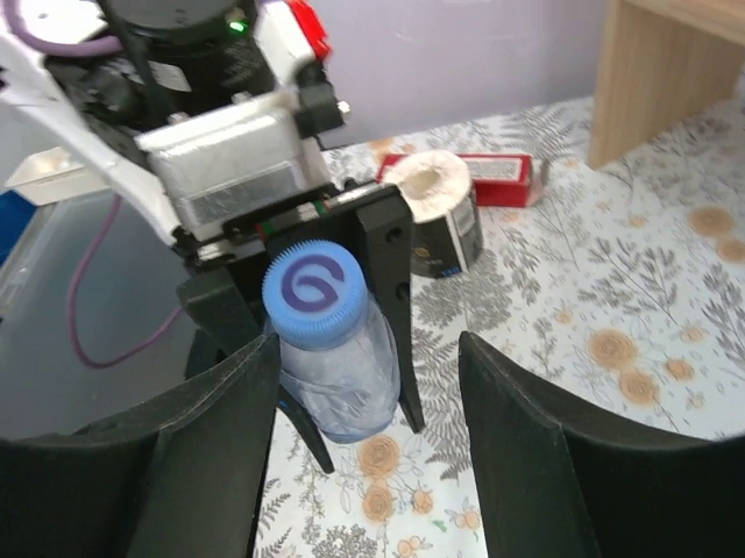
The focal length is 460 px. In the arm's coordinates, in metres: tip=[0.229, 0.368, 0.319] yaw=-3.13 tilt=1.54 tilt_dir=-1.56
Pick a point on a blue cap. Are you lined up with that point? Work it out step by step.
Blue cap: at (314, 291)
Spot straight below the gripper: (368, 342)
Offset right in the picture: about -0.010 m
Offset up in the picture: about 0.005 m
Picture right, in the arm's axes = (cos(yaw), sin(yaw)) = (cos(-3.13), sin(-3.13)) = (-1.000, -0.012)
Picture up, in the arm's axes = (-sin(yaw), cos(yaw)) = (0.012, -1.000)
Move = offset right * picture right + offset up * picture up = -0.010 * (-1.000, -0.012) + 0.005 * (0.012, -1.000) = (0.010, -0.005) m
New position = tip + move = (0.229, 0.368) + (0.010, -0.005) = (0.239, 0.363) m
Distance to move = sqrt(0.010^2 + (-0.005)^2) = 0.011 m
Lined up (within 0.02 m)? 0.011 < 0.02, so yes
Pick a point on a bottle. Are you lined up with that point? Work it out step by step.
Bottle: at (338, 345)
Spot straight below the gripper: (368, 342)
Offset right in the picture: about -0.008 m
Offset up in the picture: about -0.003 m
Picture right, in the arm's axes = (cos(yaw), sin(yaw)) = (cos(-3.13), sin(-3.13)) = (-1.000, -0.012)
Picture up, in the arm's axes = (-sin(yaw), cos(yaw)) = (0.012, -1.000)
Move = offset right * picture right + offset up * picture up = -0.008 * (-1.000, -0.012) + (-0.003) * (0.012, -1.000) = (0.008, 0.003) m
New position = tip + move = (0.229, 0.368) + (0.008, 0.003) = (0.237, 0.371) m
Distance to move = sqrt(0.008^2 + 0.003^2) = 0.009 m
Lined up (within 0.02 m)? 0.009 < 0.02, so yes
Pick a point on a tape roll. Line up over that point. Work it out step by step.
Tape roll: at (433, 180)
Spot straight below the gripper: (368, 342)
Offset right in the picture: about 0.015 m
Offset up in the picture: about 0.289 m
Picture right, in the arm's axes = (cos(yaw), sin(yaw)) = (cos(-3.13), sin(-3.13)) = (-1.000, -0.012)
Picture up, in the arm's axes = (-sin(yaw), cos(yaw)) = (0.012, -1.000)
Move = offset right * picture right + offset up * picture up = 0.015 * (-1.000, -0.012) + 0.289 * (0.012, -1.000) = (-0.012, -0.289) m
New position = tip + move = (0.229, 0.368) + (-0.012, -0.289) = (0.217, 0.079) m
Distance to move = sqrt((-0.012)^2 + (-0.289)^2) = 0.289 m
Lined up before moving (within 0.02 m)? 0.289 >= 0.02, so no
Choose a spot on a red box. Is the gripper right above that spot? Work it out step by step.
Red box: at (505, 183)
Spot straight below the gripper: (368, 342)
Offset right in the picture: about 0.092 m
Offset up in the picture: about 0.337 m
Picture right, in the arm's axes = (cos(yaw), sin(yaw)) = (cos(-3.13), sin(-3.13)) = (-1.000, -0.012)
Picture up, in the arm's axes = (-sin(yaw), cos(yaw)) = (0.012, -1.000)
Move = offset right * picture right + offset up * picture up = 0.092 * (-1.000, -0.012) + 0.337 * (0.012, -1.000) = (-0.088, -0.338) m
New position = tip + move = (0.229, 0.368) + (-0.088, -0.338) = (0.141, 0.030) m
Distance to move = sqrt((-0.088)^2 + (-0.338)^2) = 0.349 m
Lined up (within 0.02 m)? 0.349 >= 0.02, so no
